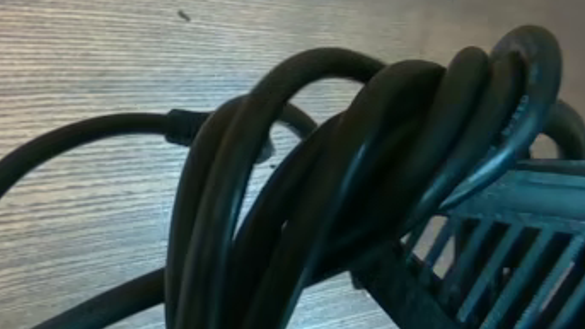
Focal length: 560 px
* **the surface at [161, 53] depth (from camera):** 24.9 cm.
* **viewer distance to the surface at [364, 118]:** 9.3 cm.
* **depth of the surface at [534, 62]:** 10.6 cm.
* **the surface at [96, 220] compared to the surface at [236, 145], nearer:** The surface at [236, 145].
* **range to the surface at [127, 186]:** 24.1 cm.
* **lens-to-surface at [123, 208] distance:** 24.0 cm.
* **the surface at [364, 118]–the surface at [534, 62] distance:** 3.6 cm.
